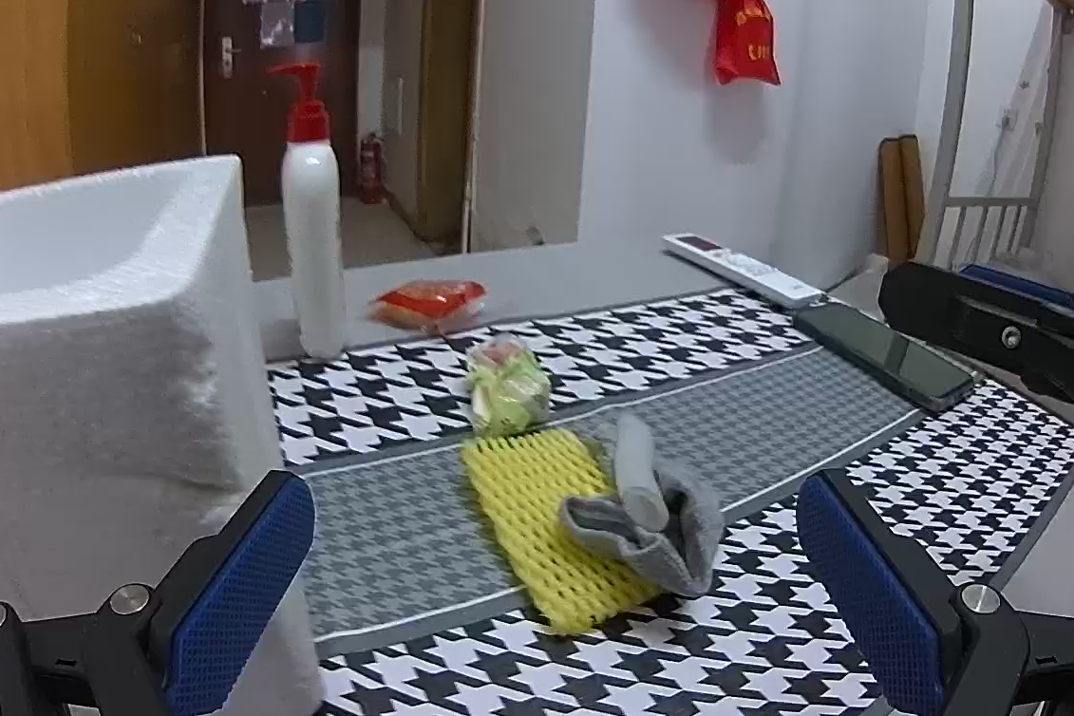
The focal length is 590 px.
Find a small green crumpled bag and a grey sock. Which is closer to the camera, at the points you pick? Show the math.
Small green crumpled bag: pixel (507, 388), depth ≈ 31.8 cm
Grey sock: pixel (649, 519), depth ≈ 21.2 cm
Depths: 21.2 < 31.8
Closer: grey sock
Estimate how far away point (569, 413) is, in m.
0.35
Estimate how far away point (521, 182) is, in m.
1.80
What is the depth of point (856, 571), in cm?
8.2
